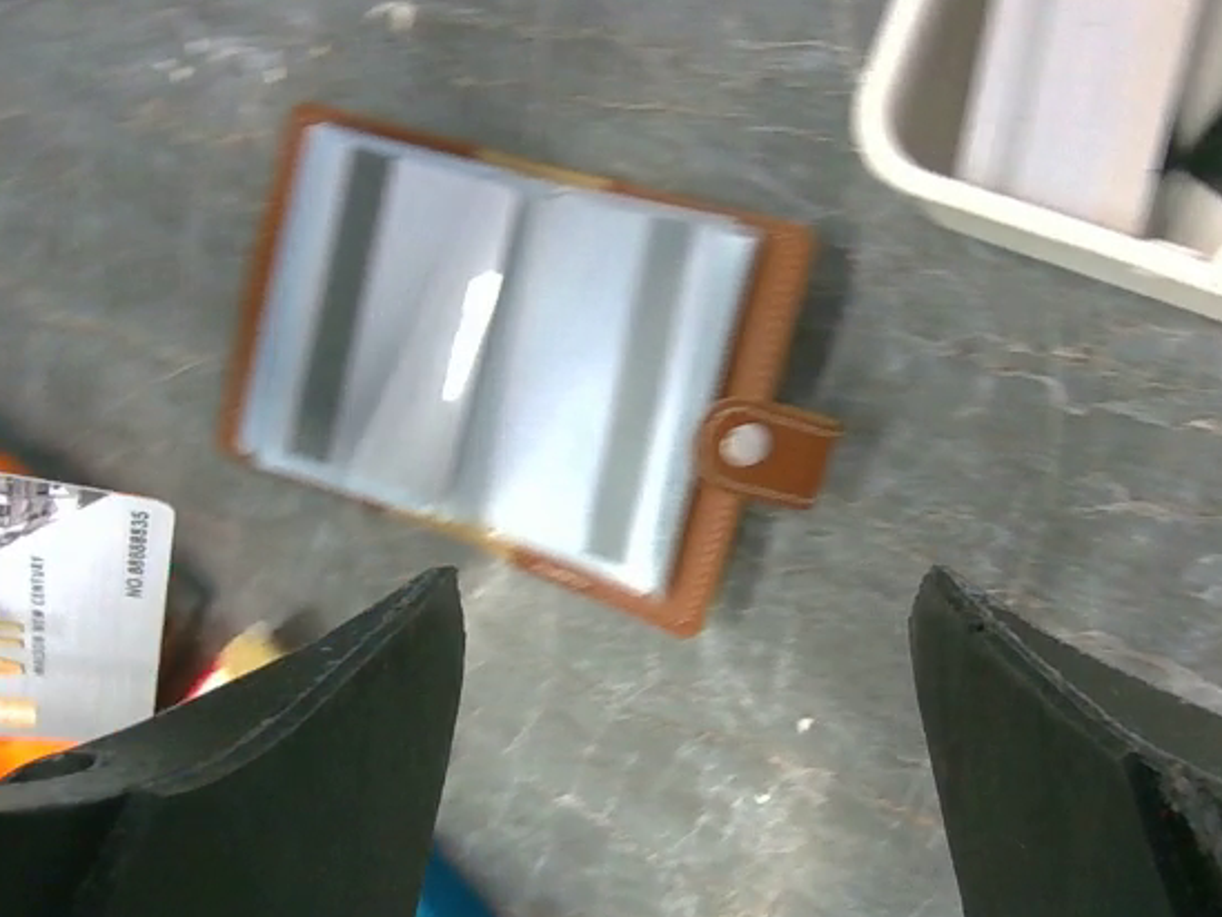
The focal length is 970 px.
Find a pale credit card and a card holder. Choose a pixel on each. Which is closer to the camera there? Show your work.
Pale credit card: pixel (50, 550), depth: about 17.5 cm
Card holder: pixel (515, 341), depth: about 25.0 cm
Comparison: 17.5 < 25.0
Answer: pale credit card
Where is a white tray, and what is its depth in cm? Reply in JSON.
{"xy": [1216, 268], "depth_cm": 16.9}
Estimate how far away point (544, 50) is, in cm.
25.5
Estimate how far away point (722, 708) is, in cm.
25.9
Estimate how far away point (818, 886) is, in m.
0.257
